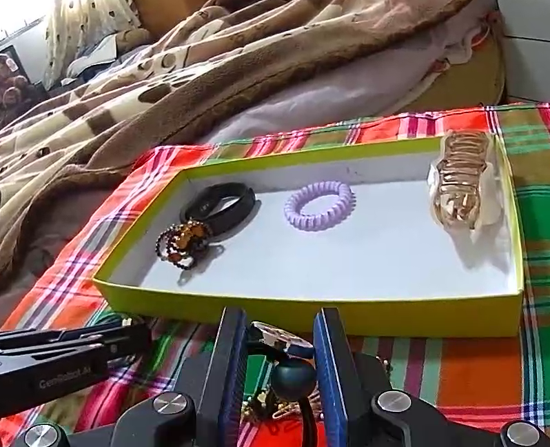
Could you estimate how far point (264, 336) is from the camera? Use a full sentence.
Relative to the camera, point (264, 336) sits at a depth of 5 in.
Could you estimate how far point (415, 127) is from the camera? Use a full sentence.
Relative to the camera, point (415, 127) sits at a depth of 14 in.
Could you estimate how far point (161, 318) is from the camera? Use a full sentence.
Relative to the camera, point (161, 318) sits at a depth of 11 in.
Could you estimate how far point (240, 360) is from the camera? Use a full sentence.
Relative to the camera, point (240, 360) sits at a depth of 4 in.
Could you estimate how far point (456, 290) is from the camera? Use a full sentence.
Relative to the camera, point (456, 290) sits at a depth of 9 in.
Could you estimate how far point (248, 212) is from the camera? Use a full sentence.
Relative to the camera, point (248, 212) sits at a depth of 14 in.
